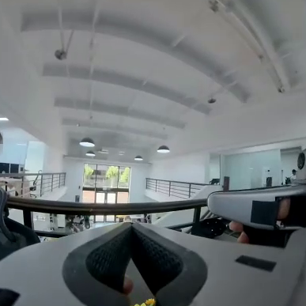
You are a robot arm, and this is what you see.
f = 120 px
Input: Tell me: the surface at (83,141) or the surface at (55,69), which is nearer the camera? Reply in plain English.
Output: The surface at (55,69), by the look of it.
Input: Tell me: the surface at (78,56) or the surface at (108,212), which is nearer the camera? Reply in plain English.
Output: The surface at (108,212), by the look of it.
Input: Tell me: the surface at (100,208) or the surface at (51,64), which is nearer the camera? Reply in plain English.
Output: The surface at (100,208), by the look of it.
Input: the camera and the surface at (160,94) less than 200 cm apart? (Y/N)
Output: N
Input: How far is the surface at (78,56) away from the surface at (100,208)? Reply in plain English.
Output: Somewhere around 314 cm.
Input: If I drew a straight line from the surface at (108,212) to the surface at (160,94), how long would it be? Reply in plain English.
Output: Around 371 cm.
Input: I need the actual distance from the surface at (83,141) to the surface at (55,69), not the on-screen one. Reply in plain English.
Output: Roughly 228 cm in a straight line.
